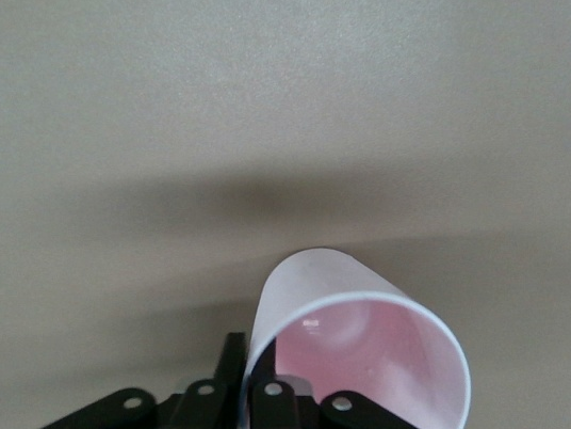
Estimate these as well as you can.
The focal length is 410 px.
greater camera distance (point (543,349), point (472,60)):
point (543,349)
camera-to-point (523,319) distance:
21.9 cm
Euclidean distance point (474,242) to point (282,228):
9.6 cm
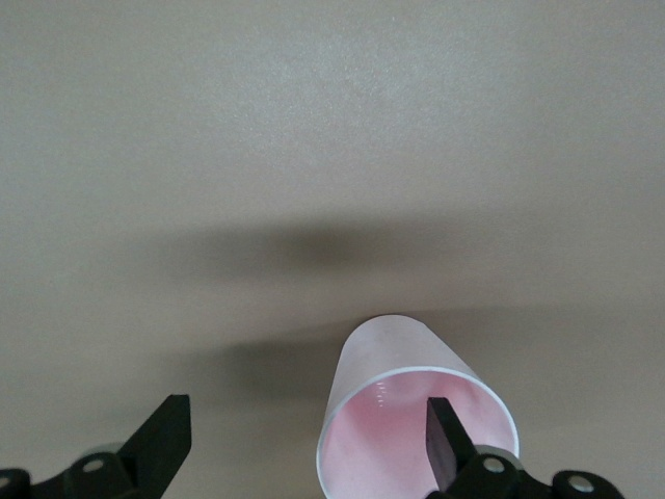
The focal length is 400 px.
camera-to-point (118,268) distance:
21.4 cm
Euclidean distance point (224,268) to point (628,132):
21.9 cm
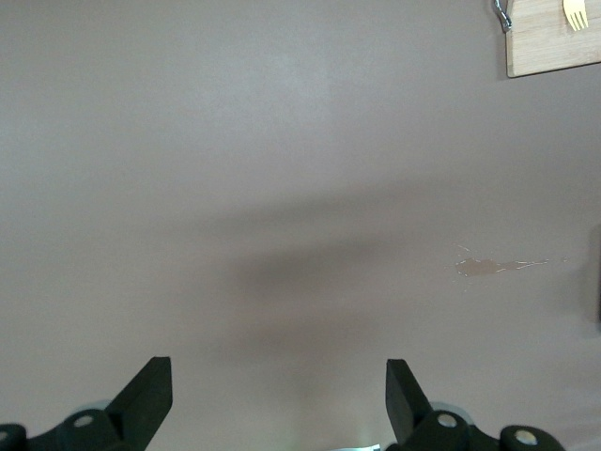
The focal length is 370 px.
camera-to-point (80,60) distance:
49.1 cm
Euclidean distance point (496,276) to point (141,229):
56.5 cm
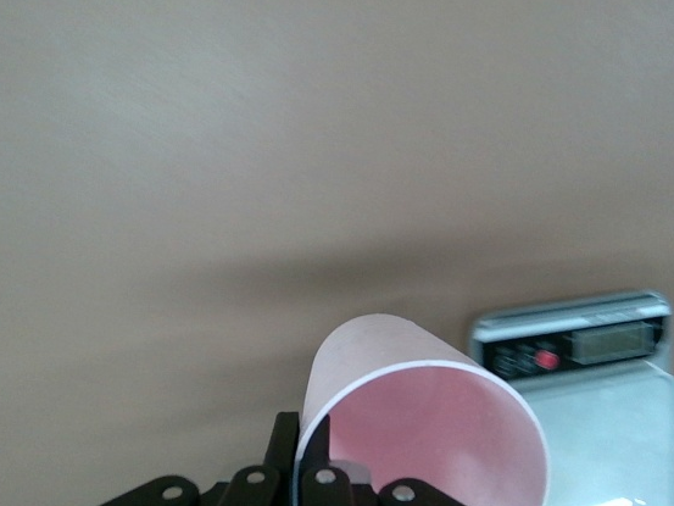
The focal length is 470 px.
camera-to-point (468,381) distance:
19.0 cm
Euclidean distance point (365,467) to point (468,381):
6.4 cm
